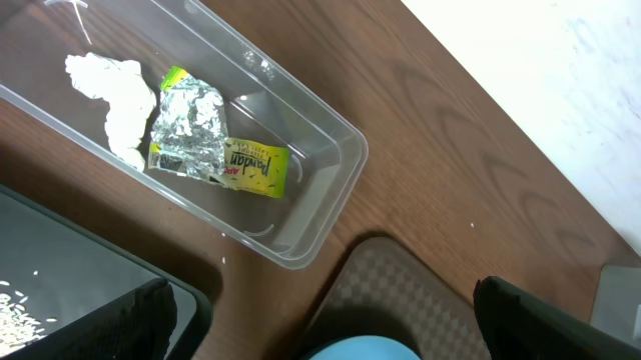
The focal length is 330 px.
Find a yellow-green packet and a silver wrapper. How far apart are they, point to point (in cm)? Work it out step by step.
Yellow-green packet: pixel (254, 167), depth: about 33.1 cm
Silver wrapper: pixel (190, 130), depth: about 29.8 cm
Difference across the image: about 6.2 cm
Depth difference = 33.1 - 29.8 = 3.3 cm
Total distance = sqrt(difference across the image^2 + depth difference^2) = sqrt(6.2^2 + 3.3^2) = 7.0 cm
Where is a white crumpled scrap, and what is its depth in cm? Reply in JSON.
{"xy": [114, 90], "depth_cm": 27.5}
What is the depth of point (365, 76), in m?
0.424
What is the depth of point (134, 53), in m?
0.309
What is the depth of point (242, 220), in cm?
32.9
